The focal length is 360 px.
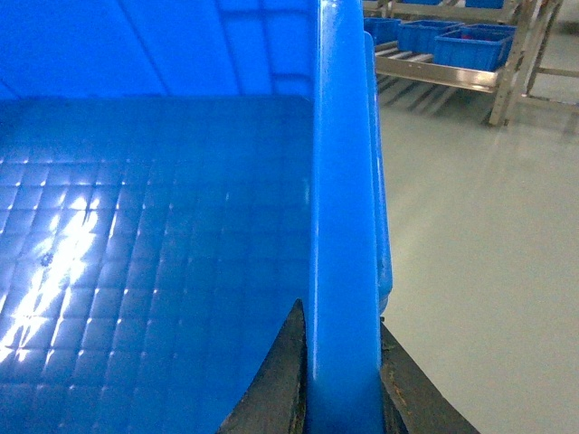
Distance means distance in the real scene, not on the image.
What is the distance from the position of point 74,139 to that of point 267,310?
0.724 ft

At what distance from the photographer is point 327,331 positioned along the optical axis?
7.9cm

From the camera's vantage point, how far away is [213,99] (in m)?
0.300

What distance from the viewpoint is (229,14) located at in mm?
246

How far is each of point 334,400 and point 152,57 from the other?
287mm

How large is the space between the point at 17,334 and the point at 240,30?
10.15 inches

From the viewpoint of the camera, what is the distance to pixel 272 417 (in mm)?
62

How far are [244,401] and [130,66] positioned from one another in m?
0.291

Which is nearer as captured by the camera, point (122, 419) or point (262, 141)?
point (122, 419)

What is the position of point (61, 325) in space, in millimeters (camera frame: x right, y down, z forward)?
(-158, 69, 241)

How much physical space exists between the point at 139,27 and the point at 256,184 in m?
0.142

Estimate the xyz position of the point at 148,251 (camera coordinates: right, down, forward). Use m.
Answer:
(-0.106, 0.021, 0.260)

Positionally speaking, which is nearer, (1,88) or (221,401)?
(221,401)

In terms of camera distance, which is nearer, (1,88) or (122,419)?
(122,419)

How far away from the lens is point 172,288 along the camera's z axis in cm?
24.6

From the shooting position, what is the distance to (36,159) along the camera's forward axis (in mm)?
302

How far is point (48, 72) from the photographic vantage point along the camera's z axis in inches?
11.65

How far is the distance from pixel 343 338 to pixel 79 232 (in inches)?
10.17

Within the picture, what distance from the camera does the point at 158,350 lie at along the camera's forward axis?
0.753 ft

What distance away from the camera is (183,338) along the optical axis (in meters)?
0.231

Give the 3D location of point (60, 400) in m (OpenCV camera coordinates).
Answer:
(-0.147, 0.111, 0.224)
